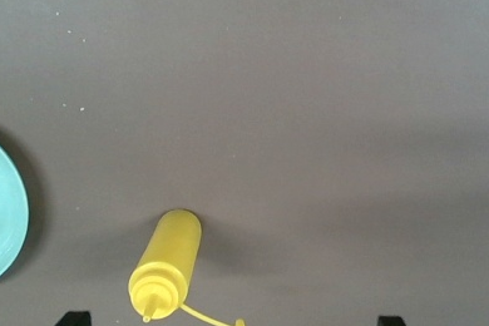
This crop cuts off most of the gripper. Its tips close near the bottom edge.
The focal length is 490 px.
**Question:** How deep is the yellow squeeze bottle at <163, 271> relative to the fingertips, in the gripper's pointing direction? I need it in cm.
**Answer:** 21.9 centimeters

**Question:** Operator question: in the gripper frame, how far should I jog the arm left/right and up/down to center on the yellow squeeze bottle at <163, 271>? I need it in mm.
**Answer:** 74 millimeters to the left, then 65 millimeters down

